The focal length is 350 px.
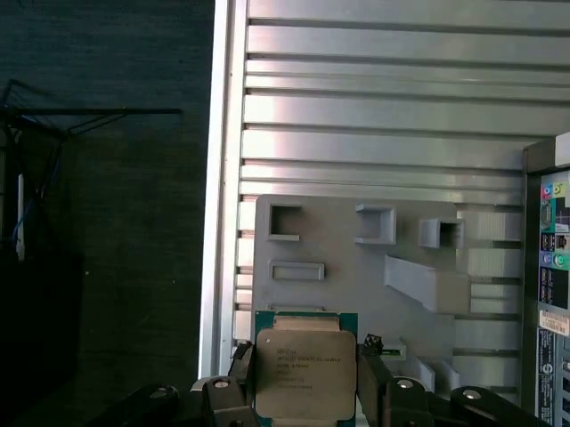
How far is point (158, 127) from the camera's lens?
123.5 centimetres

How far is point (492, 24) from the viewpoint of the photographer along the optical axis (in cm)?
38.8

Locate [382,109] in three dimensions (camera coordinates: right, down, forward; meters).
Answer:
(0.109, -0.120, 0.389)

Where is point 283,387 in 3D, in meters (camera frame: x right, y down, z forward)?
(0.000, 0.073, 0.151)

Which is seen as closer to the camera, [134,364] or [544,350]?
[544,350]

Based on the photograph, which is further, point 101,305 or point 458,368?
point 101,305

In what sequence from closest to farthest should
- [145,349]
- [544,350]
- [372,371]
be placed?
1. [372,371]
2. [544,350]
3. [145,349]

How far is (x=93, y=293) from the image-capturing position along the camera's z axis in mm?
1223

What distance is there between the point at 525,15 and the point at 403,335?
379 mm

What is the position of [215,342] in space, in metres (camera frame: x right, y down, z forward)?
(-0.076, 0.137, 0.389)

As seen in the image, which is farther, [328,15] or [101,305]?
[101,305]

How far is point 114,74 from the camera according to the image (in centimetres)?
125.2

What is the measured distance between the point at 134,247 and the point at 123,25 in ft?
2.621

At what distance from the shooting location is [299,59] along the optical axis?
396 mm

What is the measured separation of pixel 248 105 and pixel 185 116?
923 mm

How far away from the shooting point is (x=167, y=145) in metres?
1.231

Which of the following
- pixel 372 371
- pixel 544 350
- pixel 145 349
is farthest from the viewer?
pixel 145 349

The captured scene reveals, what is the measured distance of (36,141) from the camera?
118.7cm

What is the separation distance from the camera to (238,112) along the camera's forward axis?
39.0cm

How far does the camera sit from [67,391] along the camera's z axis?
1222mm

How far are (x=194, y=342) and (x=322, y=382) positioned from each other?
1166 mm

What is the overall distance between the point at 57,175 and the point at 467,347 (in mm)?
1357
